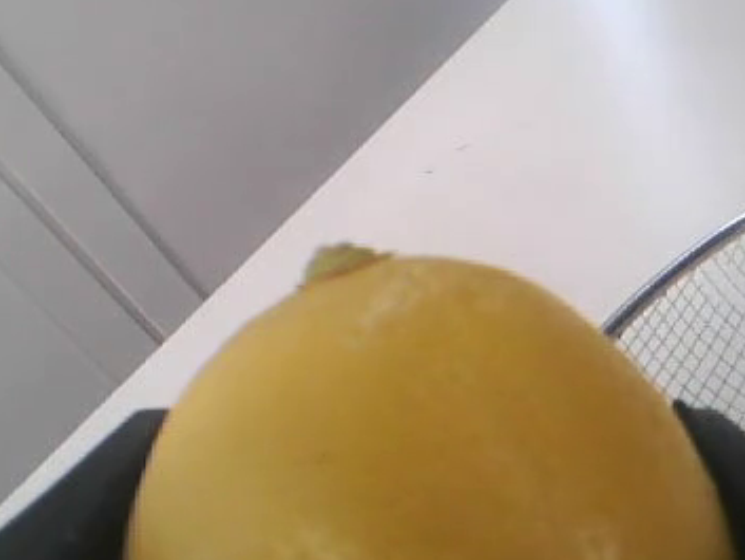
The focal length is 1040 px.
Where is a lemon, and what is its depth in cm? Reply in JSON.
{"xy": [427, 525], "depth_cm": 7.9}
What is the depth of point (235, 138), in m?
1.094
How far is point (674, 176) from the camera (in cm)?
52.0
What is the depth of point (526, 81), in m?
0.639
